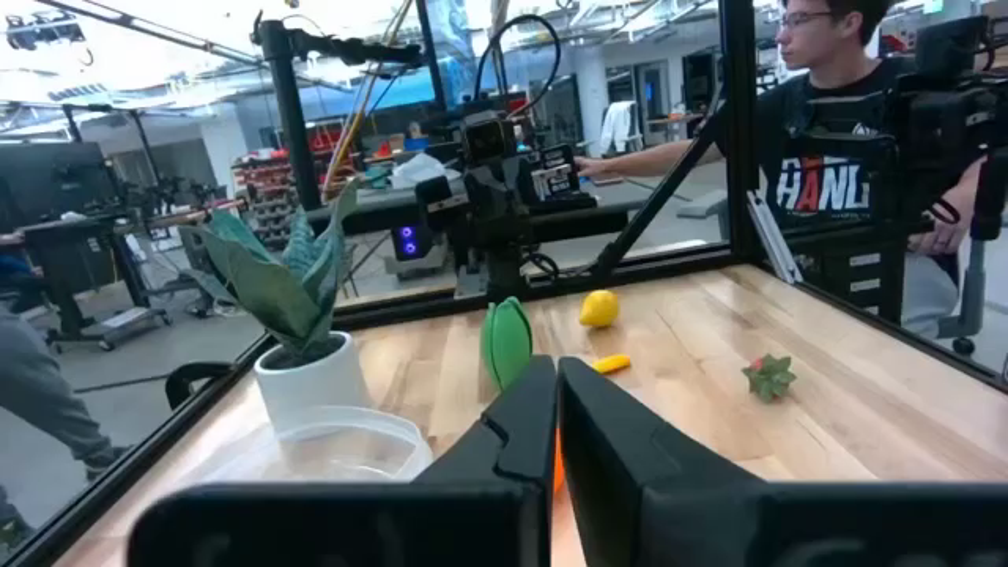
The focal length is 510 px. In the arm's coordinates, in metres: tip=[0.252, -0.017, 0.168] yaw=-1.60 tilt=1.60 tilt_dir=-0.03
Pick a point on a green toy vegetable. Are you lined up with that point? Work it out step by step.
Green toy vegetable: pixel (772, 377)
Where the gripper would land if lowered vertically: below the image
Error right in the image ≈ 0.179 m
Error up in the image ≈ 0.275 m
Image right, in the arm's axes = (cos(yaw), sin(yaw)) = (cos(-1.60), sin(-1.60)) = (-0.029, -1.000)
Image up, in the arm's axes = (-sin(yaw), cos(yaw)) = (1.000, -0.029)
Move = error right × image right + error up × image up = 0.179 × (-0.029, -1.000) + 0.275 × (1.000, -0.029) = (0.270, -0.187) m
New position = tip + move = (0.252, -0.017) + (0.270, -0.187) = (0.522, -0.204) m
Length of the move = √(0.270² + (-0.187)²) = 0.328 m
Lined up (within 0.02 m)? 0.328 ≥ 0.02, so no
